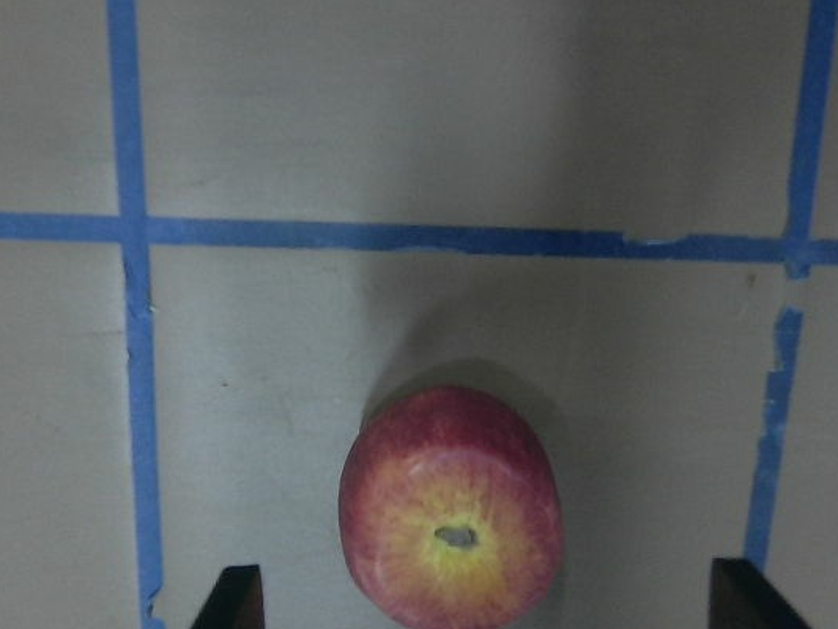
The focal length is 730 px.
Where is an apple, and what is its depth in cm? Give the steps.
Location: (449, 505)
Edge pixels: (342, 539), (554, 486)
Span in the image = √((554 - 342)² + (539 - 486)²) = 219 px
Real span ≈ 6.8 cm
Depth = focal length × real span / span in the image = 730 × 6.8 / 219 = 22.7 cm
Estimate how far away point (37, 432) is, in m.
0.278
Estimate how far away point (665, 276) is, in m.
0.263
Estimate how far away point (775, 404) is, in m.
0.275
